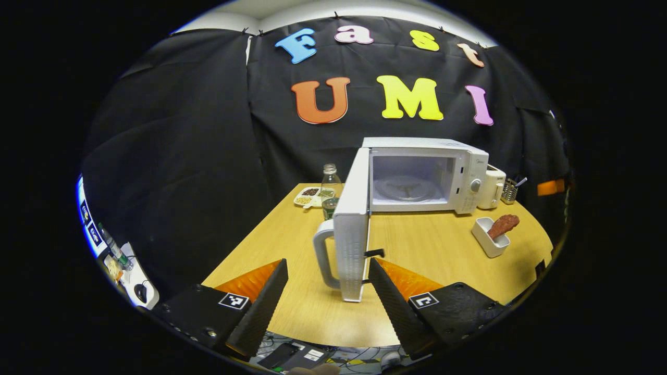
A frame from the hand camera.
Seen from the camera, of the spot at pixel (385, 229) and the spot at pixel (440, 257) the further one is the spot at pixel (385, 229).
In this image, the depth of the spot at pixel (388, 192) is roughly 556 mm.
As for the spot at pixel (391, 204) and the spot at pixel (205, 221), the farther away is the spot at pixel (205, 221).
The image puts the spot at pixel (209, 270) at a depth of 583 mm.
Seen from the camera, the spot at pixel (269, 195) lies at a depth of 900 mm.
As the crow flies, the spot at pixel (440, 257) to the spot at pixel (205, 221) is 884 mm.
